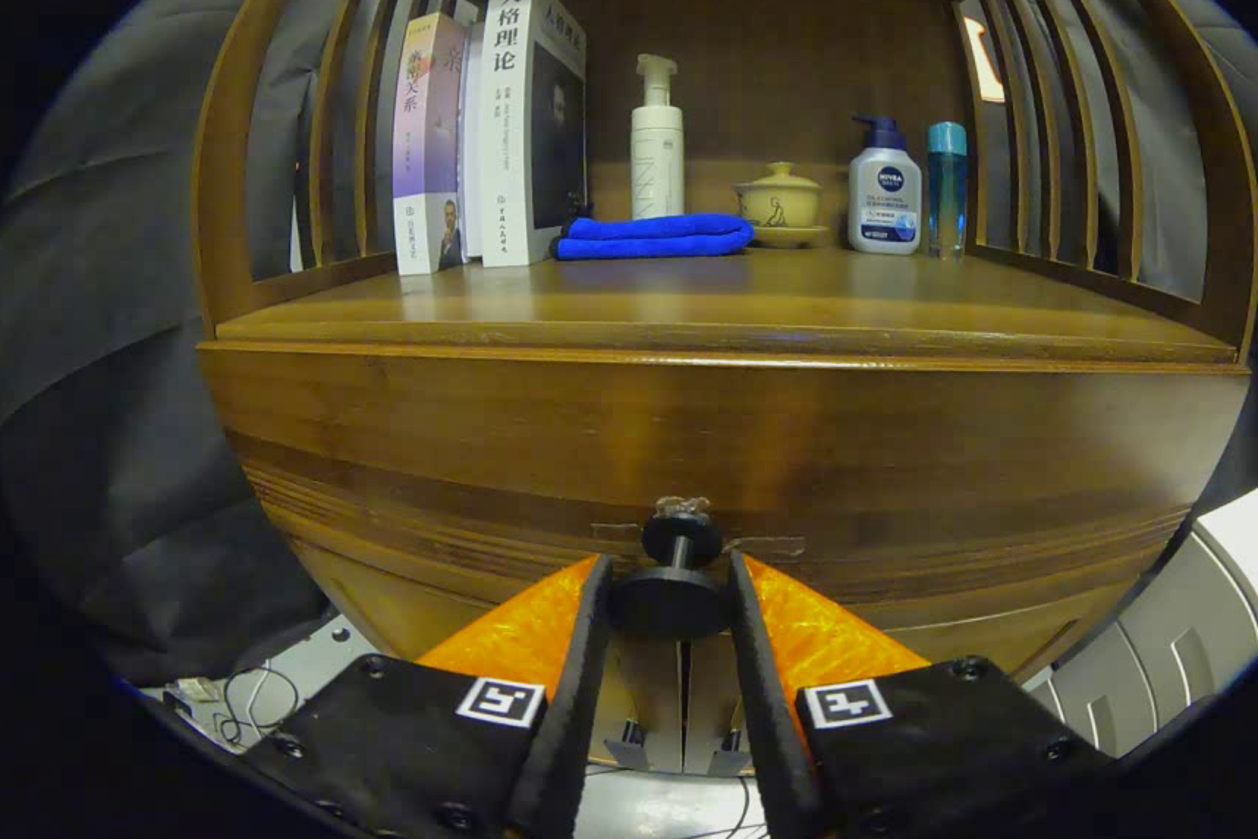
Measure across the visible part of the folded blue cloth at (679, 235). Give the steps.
Physical size ≈ 13.4 cm
Edges: (558, 240), (753, 233)
Size in the image = sqrt((753 - 558)^2 + (240 - 233)^2) = 195 px
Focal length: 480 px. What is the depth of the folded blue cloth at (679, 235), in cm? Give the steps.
Depth = focal length * physical size / size in the image = 480 * 13.4 / 195 = 33.0 cm
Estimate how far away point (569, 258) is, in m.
0.312
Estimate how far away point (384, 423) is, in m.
0.158
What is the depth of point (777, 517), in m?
0.154
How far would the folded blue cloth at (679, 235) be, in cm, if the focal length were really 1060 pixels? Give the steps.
Depth = focal length * physical size / size in the image = 1060 * 13.4 / 195 = 72.8 cm
